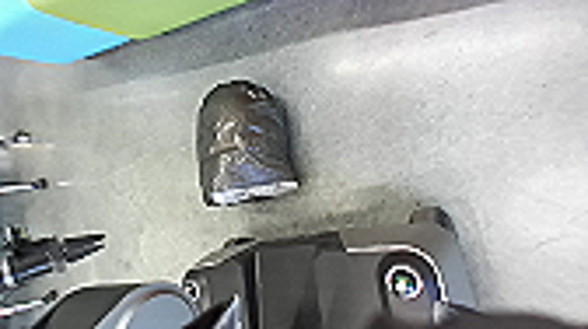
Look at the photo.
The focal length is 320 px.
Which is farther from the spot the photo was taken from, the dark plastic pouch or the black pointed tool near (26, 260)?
the dark plastic pouch
